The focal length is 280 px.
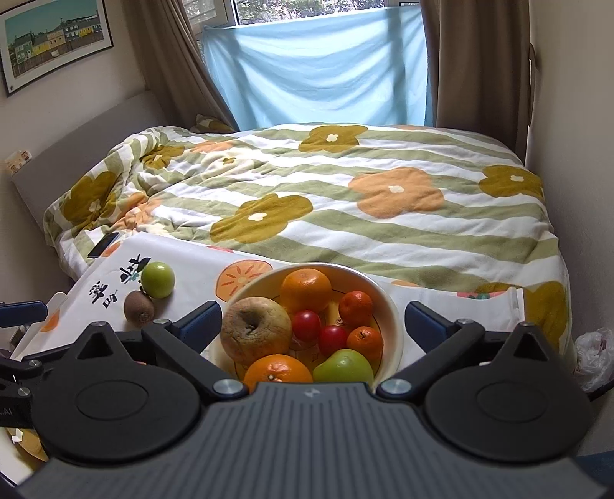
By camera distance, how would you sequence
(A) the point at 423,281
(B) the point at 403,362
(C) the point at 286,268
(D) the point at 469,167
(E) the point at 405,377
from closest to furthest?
(E) the point at 405,377, (B) the point at 403,362, (C) the point at 286,268, (A) the point at 423,281, (D) the point at 469,167

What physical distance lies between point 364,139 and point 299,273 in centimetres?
91.7

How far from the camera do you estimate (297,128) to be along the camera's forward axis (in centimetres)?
130.7

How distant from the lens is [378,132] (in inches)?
44.09

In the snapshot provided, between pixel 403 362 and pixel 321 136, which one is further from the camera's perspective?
pixel 321 136

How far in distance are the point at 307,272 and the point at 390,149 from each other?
0.83 meters

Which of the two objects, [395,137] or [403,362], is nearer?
[403,362]

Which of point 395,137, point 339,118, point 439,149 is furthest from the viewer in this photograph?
point 339,118

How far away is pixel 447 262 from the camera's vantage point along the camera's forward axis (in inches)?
22.47

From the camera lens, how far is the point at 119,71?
1286mm

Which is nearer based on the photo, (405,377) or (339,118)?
(405,377)

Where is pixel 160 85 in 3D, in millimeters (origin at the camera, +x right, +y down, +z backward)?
(-1006, -1011, -1533)

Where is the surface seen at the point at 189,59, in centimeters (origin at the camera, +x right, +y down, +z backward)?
(-73.9, -108.0, -139.4)

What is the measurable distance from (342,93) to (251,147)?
24.40 inches

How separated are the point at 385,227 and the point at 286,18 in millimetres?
1340

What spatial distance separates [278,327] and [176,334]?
177mm

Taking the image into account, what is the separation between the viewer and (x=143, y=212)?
1.02 meters

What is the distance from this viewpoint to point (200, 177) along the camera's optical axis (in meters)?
1.13

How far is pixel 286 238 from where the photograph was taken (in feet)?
2.33

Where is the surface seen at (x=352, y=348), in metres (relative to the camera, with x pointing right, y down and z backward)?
(0.041, 0.109, -0.261)

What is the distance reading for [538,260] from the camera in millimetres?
495

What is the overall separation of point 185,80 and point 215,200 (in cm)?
114.1

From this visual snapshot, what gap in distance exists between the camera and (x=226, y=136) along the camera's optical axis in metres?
1.41
